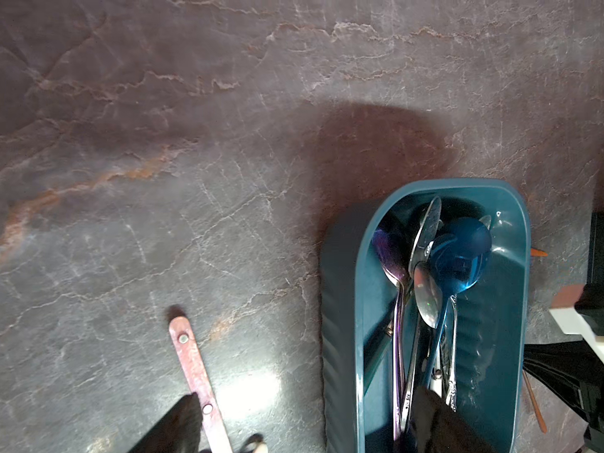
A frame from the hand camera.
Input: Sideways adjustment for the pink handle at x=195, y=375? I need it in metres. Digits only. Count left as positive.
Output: 0.068
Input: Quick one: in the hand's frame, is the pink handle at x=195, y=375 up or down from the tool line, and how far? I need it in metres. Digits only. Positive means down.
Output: 0.054
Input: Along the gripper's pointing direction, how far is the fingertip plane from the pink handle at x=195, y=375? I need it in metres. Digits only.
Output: 0.057
